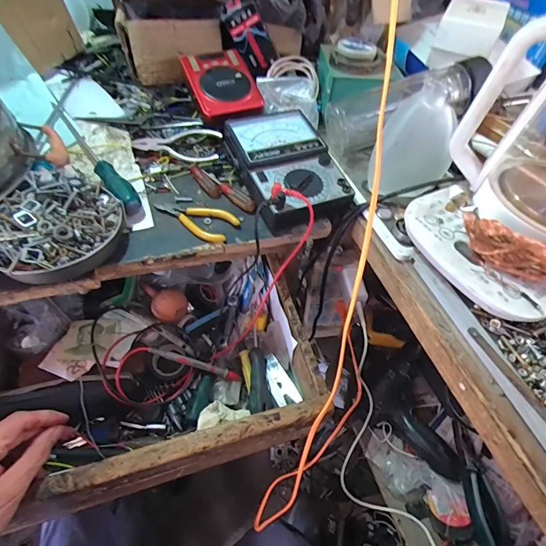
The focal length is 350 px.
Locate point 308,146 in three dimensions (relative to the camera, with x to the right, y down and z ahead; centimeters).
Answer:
(4.4, -15.8, 43.4)

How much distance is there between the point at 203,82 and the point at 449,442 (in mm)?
688

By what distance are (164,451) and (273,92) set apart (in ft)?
1.637

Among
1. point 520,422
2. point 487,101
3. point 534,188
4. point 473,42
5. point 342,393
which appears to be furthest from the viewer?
point 342,393

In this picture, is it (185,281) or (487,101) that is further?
(185,281)

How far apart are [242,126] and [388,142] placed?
18.5 centimetres

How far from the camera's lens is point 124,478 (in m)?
0.337

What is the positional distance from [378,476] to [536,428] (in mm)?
398

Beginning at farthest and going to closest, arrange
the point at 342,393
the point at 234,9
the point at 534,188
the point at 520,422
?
the point at 342,393, the point at 234,9, the point at 534,188, the point at 520,422

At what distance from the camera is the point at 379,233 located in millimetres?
398

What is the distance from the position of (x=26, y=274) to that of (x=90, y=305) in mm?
161

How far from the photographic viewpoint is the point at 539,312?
12.11 inches

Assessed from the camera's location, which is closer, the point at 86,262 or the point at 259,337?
the point at 86,262

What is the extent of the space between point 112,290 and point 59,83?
32.2cm

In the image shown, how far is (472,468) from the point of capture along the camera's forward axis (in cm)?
54.1

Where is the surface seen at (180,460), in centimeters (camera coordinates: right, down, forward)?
(-9.2, 18.7, 34.8)

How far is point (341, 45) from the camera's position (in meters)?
0.498

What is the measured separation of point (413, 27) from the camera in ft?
2.064

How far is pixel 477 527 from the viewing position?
50.8 cm

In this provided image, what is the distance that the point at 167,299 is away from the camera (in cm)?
48.4

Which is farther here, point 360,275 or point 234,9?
point 234,9

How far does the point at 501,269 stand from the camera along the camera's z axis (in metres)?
0.333

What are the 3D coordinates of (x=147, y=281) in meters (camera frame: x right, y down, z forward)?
(-0.192, 0.013, 0.534)
